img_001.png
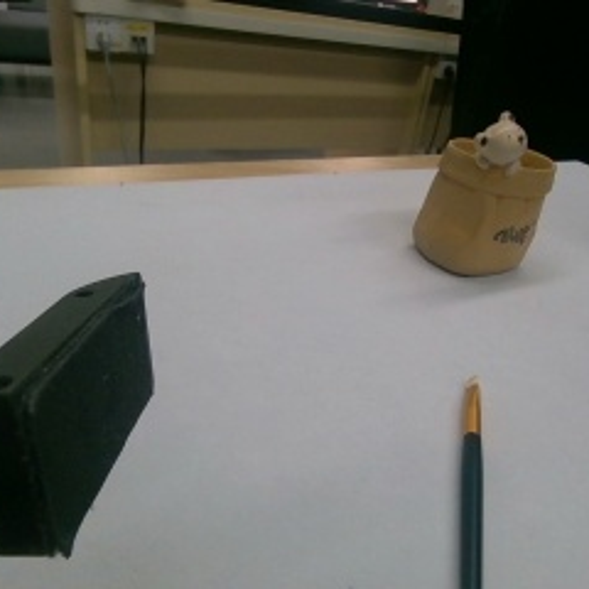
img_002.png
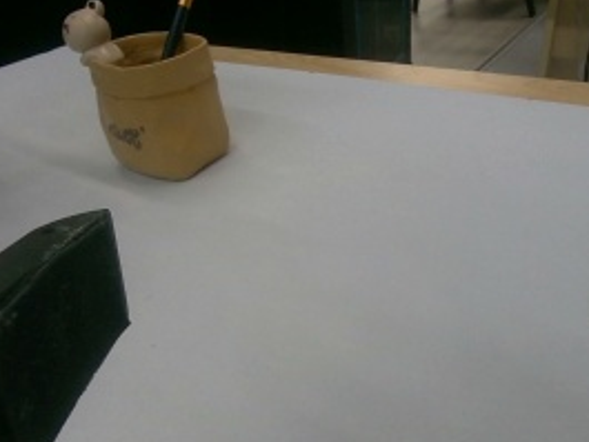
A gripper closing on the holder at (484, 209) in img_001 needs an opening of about 7 centimeters.
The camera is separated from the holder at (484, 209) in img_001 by 34 centimeters.
